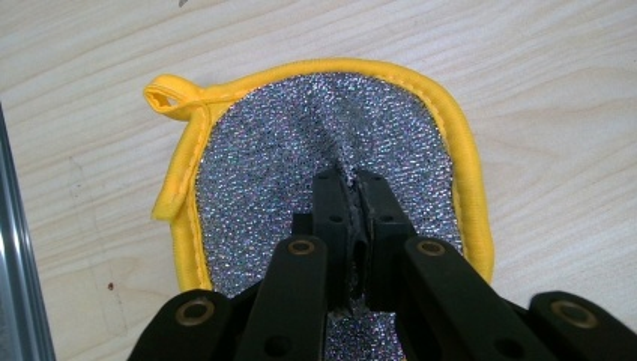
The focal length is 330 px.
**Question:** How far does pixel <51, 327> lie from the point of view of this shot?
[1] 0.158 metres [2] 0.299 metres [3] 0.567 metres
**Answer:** 1

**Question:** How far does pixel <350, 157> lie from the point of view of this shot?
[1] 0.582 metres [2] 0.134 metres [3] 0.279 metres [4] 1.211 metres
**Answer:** 2

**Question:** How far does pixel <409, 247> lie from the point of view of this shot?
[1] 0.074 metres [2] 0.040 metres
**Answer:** 1

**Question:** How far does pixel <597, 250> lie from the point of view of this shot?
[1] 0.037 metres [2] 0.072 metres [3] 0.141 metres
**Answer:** 3

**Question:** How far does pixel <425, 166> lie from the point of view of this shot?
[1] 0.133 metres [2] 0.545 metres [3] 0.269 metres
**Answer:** 1

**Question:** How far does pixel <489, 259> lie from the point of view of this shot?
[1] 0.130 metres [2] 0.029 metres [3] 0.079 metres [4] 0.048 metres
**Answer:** 1

